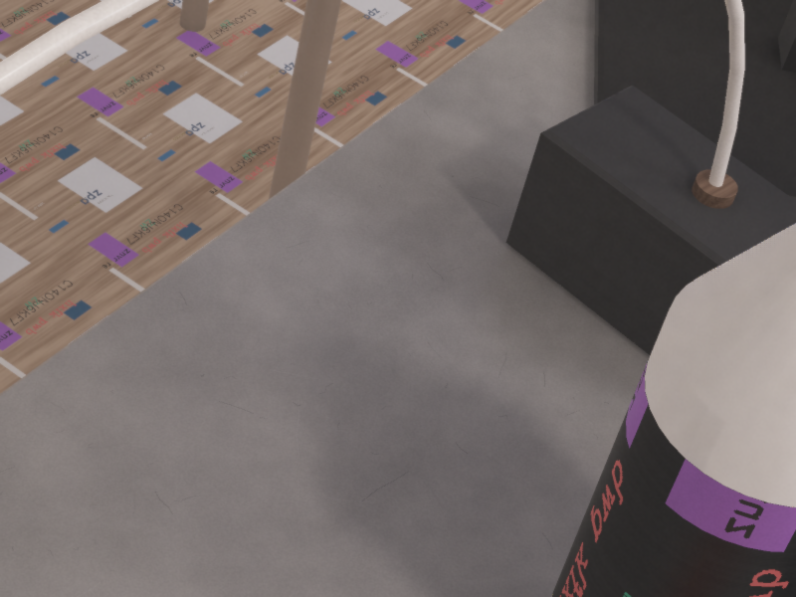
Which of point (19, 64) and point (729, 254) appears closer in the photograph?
point (19, 64)

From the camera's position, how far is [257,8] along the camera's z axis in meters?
2.035

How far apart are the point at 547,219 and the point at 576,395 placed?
2.76 inches

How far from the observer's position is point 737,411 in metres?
0.460

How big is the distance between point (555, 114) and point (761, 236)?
0.151 meters

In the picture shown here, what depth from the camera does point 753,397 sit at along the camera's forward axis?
45.8 centimetres

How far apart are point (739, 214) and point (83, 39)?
352 mm

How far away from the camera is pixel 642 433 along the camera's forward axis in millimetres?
492

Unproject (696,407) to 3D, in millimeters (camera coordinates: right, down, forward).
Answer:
(75, 27, 467)

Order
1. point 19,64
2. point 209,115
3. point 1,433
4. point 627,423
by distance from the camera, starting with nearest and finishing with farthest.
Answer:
point 19,64, point 627,423, point 1,433, point 209,115

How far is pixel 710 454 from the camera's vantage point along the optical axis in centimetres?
47.0

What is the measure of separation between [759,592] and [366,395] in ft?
0.596

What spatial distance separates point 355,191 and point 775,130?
0.622ft

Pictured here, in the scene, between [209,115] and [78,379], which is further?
[209,115]

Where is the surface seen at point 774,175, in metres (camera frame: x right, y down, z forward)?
(0.154, -0.050, 0.756)

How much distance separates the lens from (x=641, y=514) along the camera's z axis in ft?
1.635

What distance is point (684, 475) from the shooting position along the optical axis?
1.573ft

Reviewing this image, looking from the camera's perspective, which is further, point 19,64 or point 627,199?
point 627,199

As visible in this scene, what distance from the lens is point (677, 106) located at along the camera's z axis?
778 mm

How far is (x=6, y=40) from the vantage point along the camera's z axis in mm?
1908

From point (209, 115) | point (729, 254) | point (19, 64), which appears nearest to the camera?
point (19, 64)

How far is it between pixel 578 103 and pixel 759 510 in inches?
13.33

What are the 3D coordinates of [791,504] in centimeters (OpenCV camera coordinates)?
(10.0, 5.2, 47.1)
